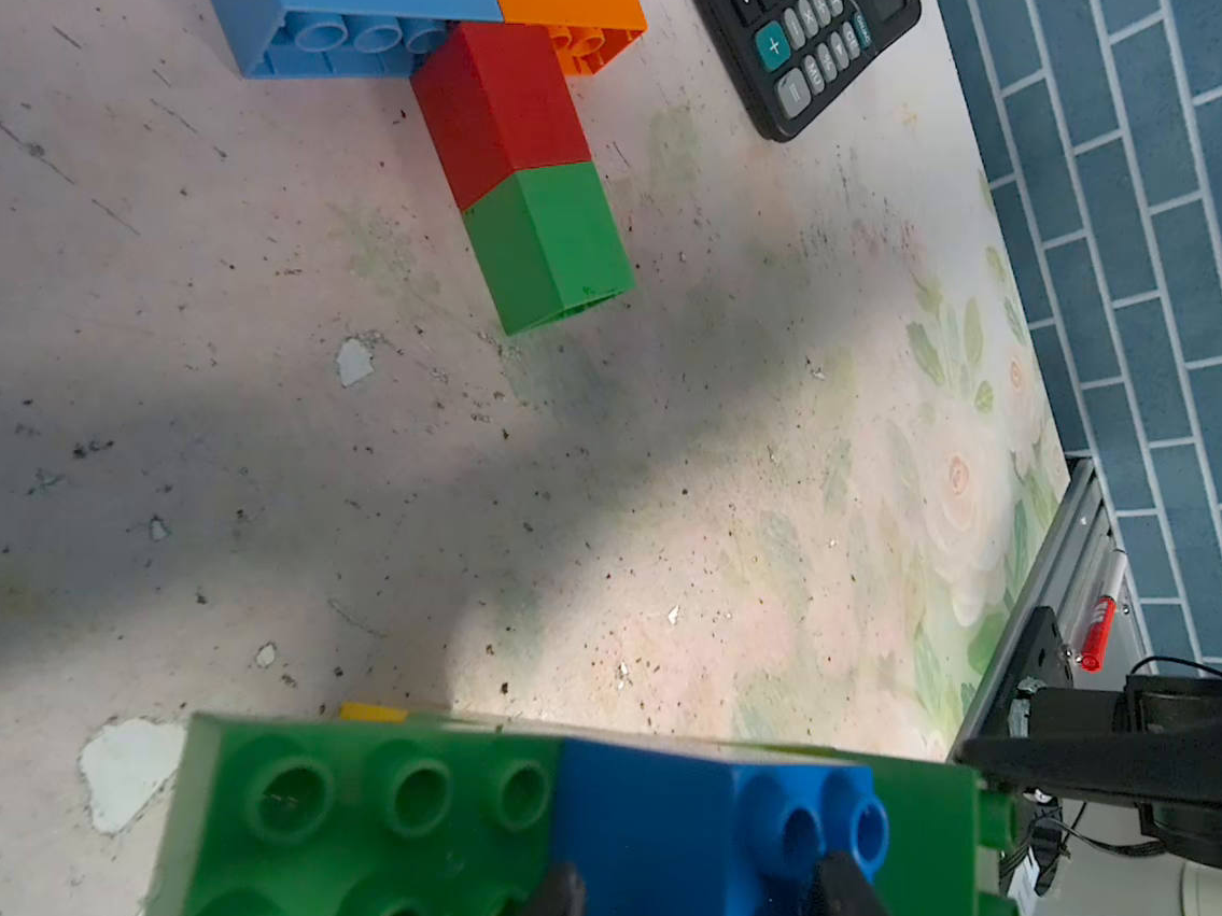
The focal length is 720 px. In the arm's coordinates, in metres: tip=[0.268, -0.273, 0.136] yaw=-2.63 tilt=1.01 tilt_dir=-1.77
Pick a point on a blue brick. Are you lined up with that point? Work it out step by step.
Blue brick: pixel (658, 813)
Going straight down, the gripper lands at: (696, 864)
Gap right in the picture ~ -0.004 m
Gap up in the picture ~ 0.006 m
Picture right, in the arm's axes = (cos(yaw), sin(yaw)) = (cos(-2.63), sin(-2.63)) = (-0.872, -0.490)
Picture up, in the arm's axes = (-sin(yaw), cos(yaw)) = (0.490, -0.872)
Move = gap right * picture right + gap up * picture up = -0.004 * (-0.872, -0.490) + 0.006 * (0.490, -0.872) = (0.006, -0.003) m
Goal = tip + move = (0.268, -0.273) + (0.006, -0.003) = (0.274, -0.276) m
Distance to move = sqrt(0.006**2 + (-0.003)**2) = 0.007 m
Lined up (within 0.02 m)? 0.007 < 0.02, so yes
